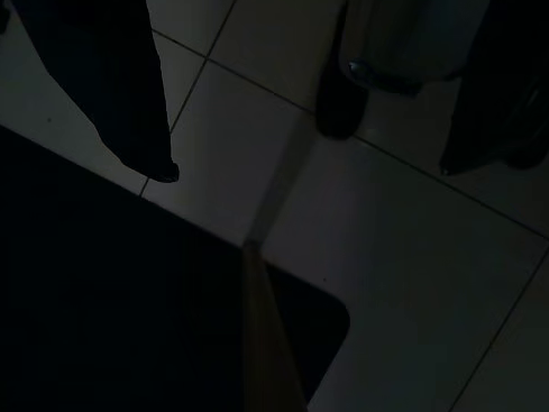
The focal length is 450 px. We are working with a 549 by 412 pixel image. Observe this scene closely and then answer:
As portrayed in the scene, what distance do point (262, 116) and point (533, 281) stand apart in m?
0.474

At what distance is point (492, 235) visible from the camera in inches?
25.71

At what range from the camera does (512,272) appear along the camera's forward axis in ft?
2.152

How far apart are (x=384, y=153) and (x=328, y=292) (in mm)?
226

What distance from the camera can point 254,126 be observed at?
2.185ft

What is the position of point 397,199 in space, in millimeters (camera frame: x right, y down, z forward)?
(182, -10, 658)

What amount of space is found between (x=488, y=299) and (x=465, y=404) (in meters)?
0.177

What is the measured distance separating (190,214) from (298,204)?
0.167m

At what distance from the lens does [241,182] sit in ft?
2.211

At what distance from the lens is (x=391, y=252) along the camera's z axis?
0.667 m

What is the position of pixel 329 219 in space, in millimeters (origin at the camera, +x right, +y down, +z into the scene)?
(82, 20, 669)

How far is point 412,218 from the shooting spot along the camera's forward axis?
2.164ft

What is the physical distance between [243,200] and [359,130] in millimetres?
201

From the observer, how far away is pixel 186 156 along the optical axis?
67.8 centimetres

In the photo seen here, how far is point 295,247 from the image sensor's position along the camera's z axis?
2.218 feet

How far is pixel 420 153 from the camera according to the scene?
0.651 m

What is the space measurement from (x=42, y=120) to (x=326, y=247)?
1.570ft

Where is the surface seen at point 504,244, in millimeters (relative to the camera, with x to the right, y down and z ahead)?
(341, 56, 653)
